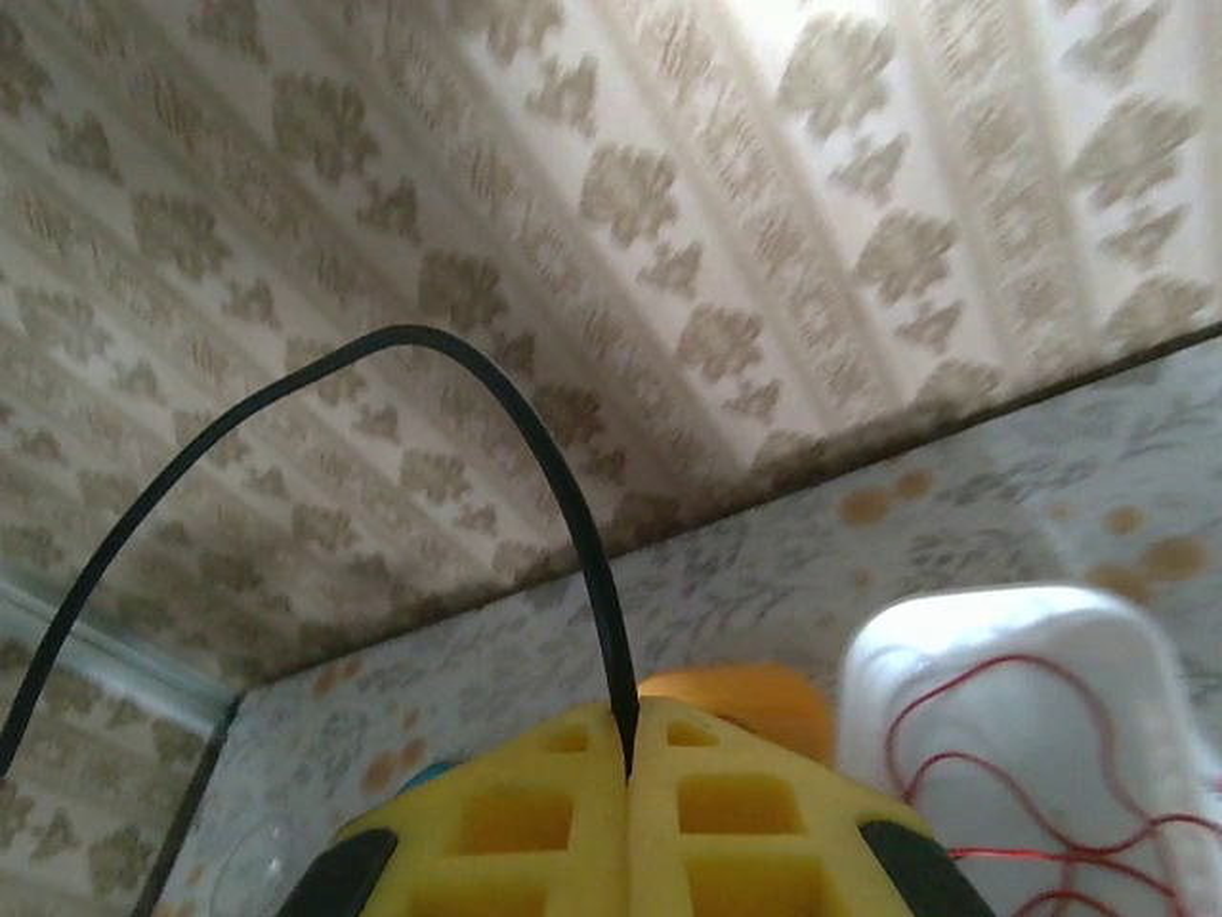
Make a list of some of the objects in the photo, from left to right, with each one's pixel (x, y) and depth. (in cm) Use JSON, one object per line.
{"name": "clear glass", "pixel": [260, 872], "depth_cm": 68.8}
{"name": "orange object", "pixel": [776, 703], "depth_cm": 45.8}
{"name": "white plastic container", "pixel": [1026, 721], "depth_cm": 42.7}

